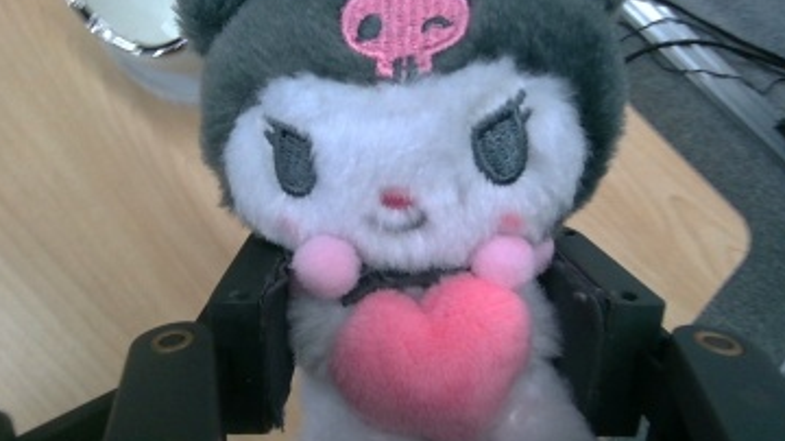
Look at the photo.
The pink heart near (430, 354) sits 7 centimetres from the camera.
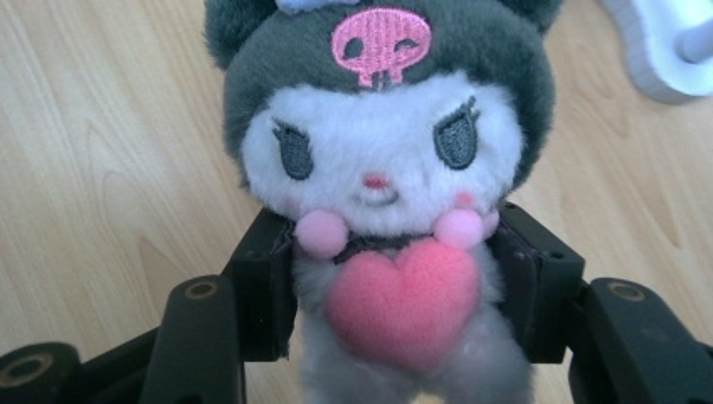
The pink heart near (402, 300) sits 7 centimetres from the camera.
